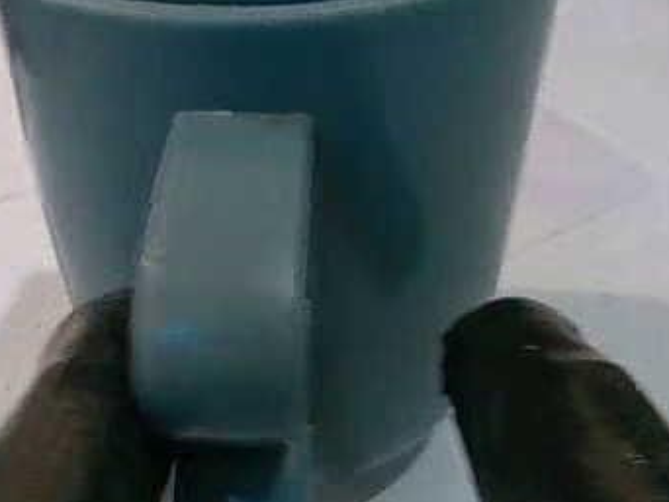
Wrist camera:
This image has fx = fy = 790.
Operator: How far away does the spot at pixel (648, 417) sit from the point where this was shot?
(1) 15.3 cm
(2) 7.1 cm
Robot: 2
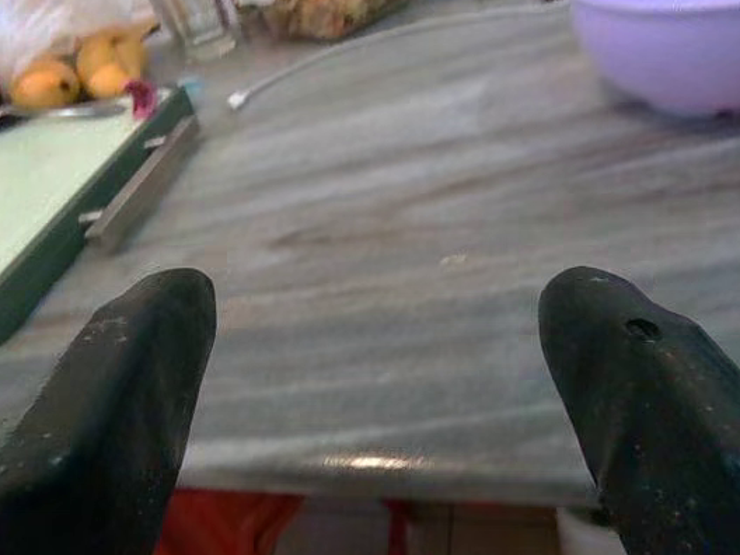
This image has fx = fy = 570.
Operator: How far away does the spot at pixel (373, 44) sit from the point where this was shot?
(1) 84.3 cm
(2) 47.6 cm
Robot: 2
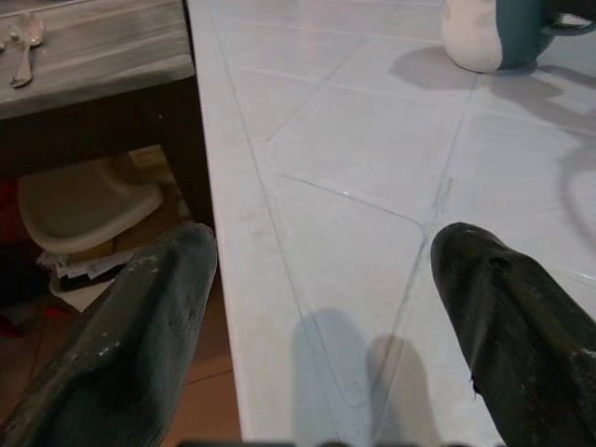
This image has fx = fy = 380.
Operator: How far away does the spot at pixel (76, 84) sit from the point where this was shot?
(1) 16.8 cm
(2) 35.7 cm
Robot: 2
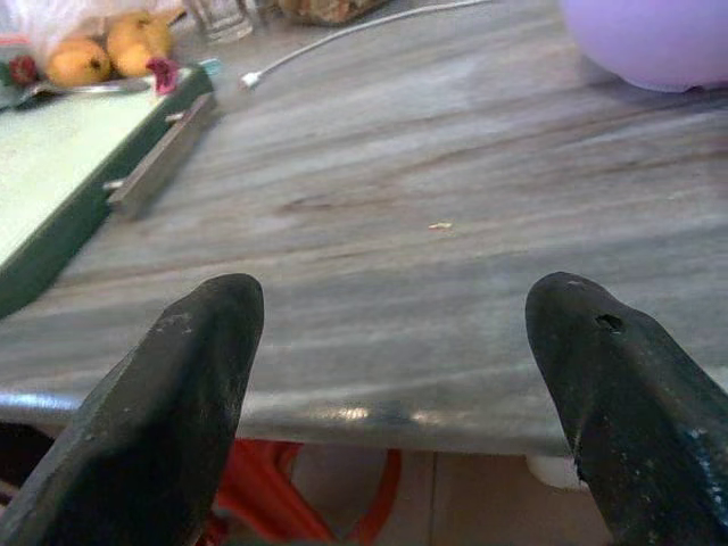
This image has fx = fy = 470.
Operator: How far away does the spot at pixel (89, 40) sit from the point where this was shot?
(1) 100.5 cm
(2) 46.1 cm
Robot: 2
